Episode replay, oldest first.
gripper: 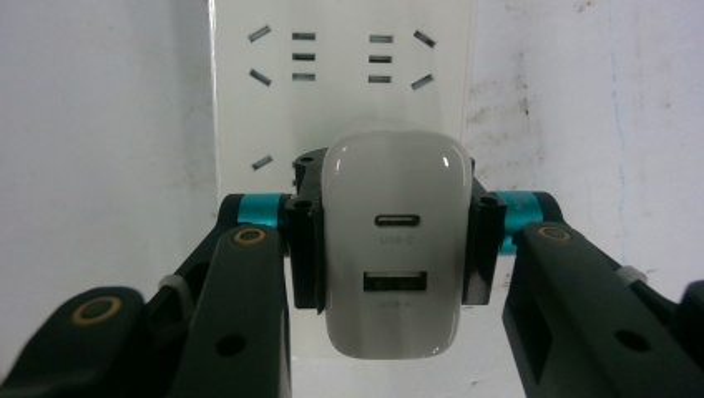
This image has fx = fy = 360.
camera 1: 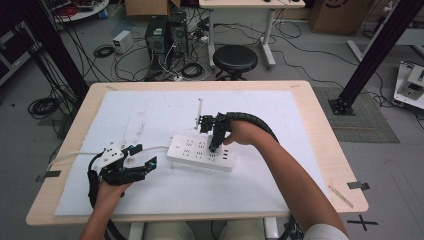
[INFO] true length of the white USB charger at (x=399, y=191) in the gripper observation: 58 millimeters
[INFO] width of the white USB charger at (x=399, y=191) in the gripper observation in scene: 33 millimeters
